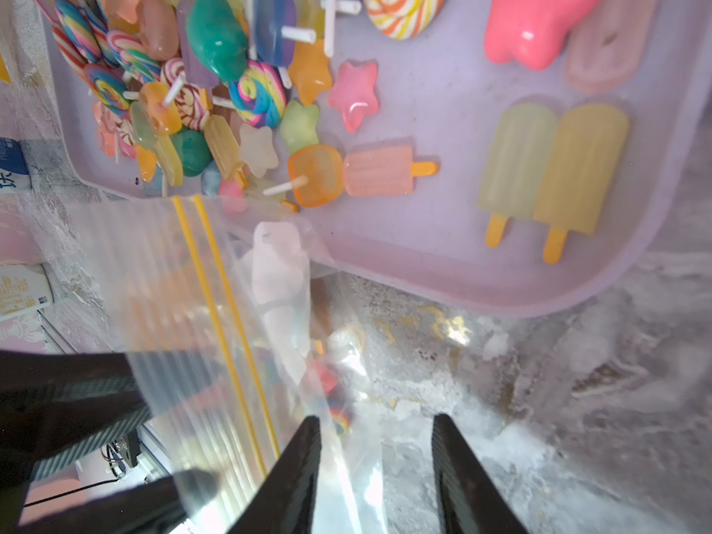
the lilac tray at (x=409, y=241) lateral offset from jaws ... 1.2 cm to the right
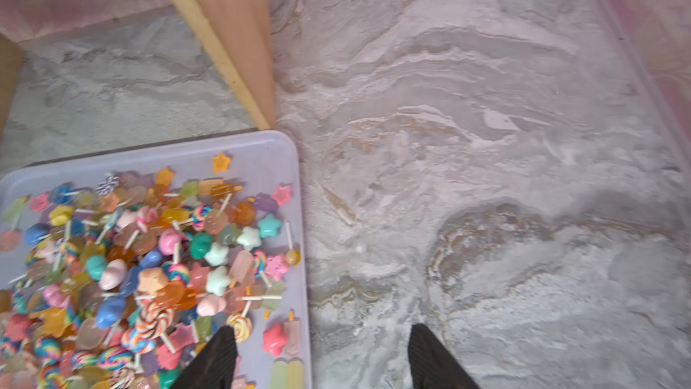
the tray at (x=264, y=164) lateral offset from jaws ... 6.2 cm to the left
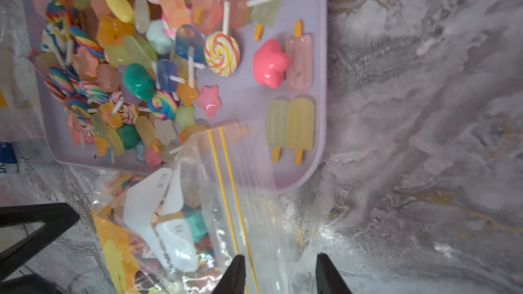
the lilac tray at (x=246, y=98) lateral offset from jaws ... 2.2 cm to the left
